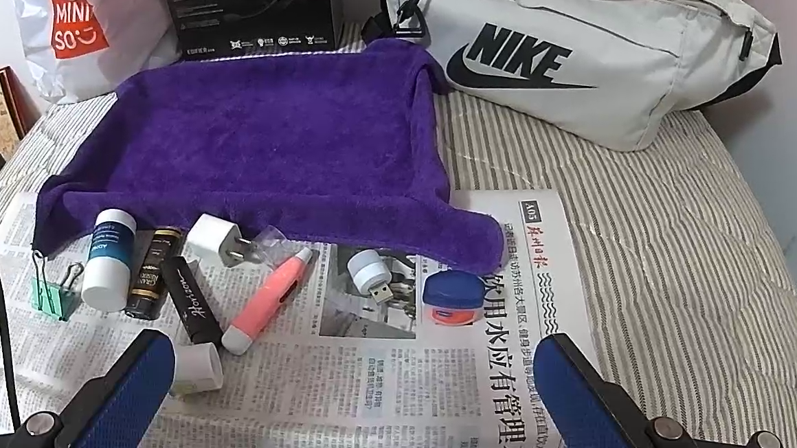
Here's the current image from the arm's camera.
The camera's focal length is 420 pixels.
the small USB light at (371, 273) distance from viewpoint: 260 mm
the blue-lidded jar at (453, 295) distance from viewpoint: 234 mm
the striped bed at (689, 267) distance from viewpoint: 258 mm
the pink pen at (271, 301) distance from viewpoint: 265 mm
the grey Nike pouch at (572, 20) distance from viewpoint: 300 mm
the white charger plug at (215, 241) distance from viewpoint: 282 mm
